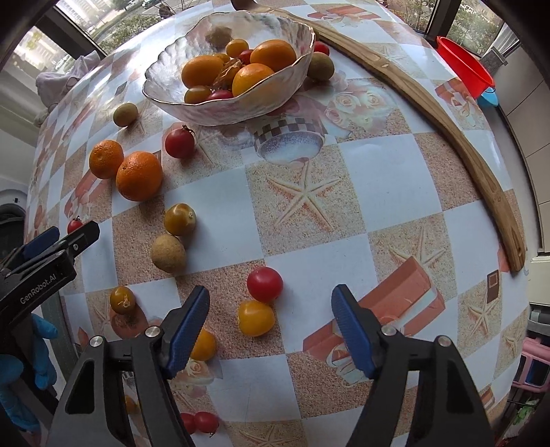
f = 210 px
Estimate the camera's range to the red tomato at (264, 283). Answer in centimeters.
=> I'd estimate 11.2 cm.
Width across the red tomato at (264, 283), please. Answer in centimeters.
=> roughly 1.9 cm
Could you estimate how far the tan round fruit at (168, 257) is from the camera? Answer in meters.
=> Somewhere near 0.117 m.
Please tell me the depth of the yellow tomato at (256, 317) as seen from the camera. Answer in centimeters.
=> Its depth is about 11.0 cm.
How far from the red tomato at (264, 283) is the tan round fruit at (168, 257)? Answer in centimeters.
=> Straight line: 5.9 cm.
